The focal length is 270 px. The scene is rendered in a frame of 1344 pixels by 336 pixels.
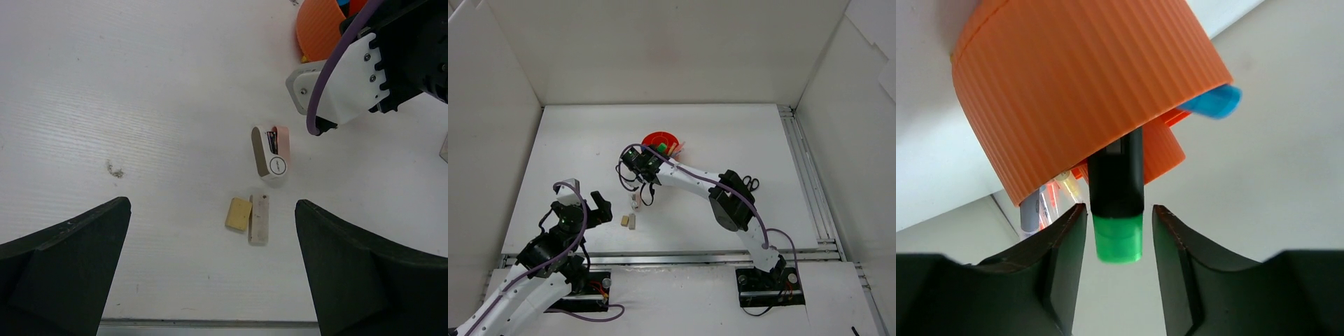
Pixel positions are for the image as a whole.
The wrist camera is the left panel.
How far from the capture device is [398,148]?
1.303 ft

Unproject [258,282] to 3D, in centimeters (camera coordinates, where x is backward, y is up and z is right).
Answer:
(-29.9, -12.1, 4.0)

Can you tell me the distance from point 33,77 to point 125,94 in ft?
0.30

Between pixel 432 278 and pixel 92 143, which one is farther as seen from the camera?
pixel 92 143

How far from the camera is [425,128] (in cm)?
42.2

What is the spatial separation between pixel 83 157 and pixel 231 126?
16.5 centimetres

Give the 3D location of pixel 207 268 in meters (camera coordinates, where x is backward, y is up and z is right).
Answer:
(-0.287, -0.101, -0.014)

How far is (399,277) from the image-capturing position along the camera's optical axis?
0.06m

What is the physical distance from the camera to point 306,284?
0.31 meters

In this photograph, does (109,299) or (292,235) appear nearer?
(109,299)

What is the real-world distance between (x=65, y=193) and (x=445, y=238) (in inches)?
19.45

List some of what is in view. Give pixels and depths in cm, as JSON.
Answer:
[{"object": "yellow-tan eraser", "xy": [238, 213], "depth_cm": 29.8}, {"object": "pale eraser", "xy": [259, 219], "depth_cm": 30.3}]

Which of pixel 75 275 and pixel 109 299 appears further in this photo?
pixel 109 299

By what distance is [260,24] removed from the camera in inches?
14.70

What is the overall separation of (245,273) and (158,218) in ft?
0.37

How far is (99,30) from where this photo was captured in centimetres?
30.9

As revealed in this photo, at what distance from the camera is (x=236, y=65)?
349 millimetres

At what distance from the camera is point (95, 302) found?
111 millimetres
